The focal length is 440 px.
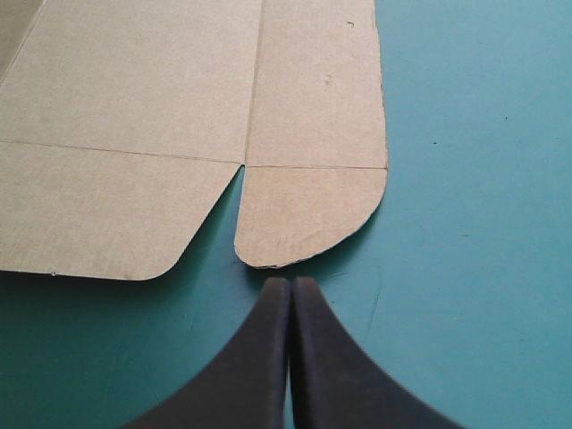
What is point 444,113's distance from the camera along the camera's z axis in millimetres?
322

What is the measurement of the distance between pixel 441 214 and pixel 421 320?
0.230ft

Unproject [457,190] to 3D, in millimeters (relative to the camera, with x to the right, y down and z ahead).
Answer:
(111, -2, 287)

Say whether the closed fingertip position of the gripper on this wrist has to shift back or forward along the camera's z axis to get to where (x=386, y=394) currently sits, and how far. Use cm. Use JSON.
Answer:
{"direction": "back", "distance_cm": 5.3}

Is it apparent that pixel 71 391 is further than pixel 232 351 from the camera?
Yes

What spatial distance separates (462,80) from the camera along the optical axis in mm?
337

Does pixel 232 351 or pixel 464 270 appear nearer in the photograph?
pixel 232 351

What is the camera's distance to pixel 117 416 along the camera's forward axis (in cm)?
22.9

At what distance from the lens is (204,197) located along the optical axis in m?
0.29

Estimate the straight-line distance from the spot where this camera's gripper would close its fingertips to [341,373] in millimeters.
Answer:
48

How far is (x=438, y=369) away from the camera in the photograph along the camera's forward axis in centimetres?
23.1

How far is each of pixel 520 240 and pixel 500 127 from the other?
88mm

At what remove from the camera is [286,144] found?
312 millimetres

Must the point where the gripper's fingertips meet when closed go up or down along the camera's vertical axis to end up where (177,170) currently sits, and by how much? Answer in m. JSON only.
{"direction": "up", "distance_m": 0.048}

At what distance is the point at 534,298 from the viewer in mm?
248

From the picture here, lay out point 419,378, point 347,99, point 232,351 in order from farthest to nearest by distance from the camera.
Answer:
point 347,99
point 419,378
point 232,351

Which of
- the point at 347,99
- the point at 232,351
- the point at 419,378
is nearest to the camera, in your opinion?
the point at 232,351

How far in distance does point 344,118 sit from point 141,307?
0.19 m

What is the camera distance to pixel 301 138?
0.32 meters

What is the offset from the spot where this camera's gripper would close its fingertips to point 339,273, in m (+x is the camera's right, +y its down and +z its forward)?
(0.031, 0.015, 0.140)

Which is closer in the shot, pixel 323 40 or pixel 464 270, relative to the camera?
pixel 464 270

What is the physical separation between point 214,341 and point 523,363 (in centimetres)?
16.4

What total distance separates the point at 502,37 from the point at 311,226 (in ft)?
0.76

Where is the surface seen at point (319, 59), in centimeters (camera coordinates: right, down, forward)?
(2.8, -10.9, 35.9)

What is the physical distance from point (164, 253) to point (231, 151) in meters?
0.09

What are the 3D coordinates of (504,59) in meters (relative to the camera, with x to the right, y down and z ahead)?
(0.170, -0.104, 0.346)

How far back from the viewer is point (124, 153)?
1.022 feet
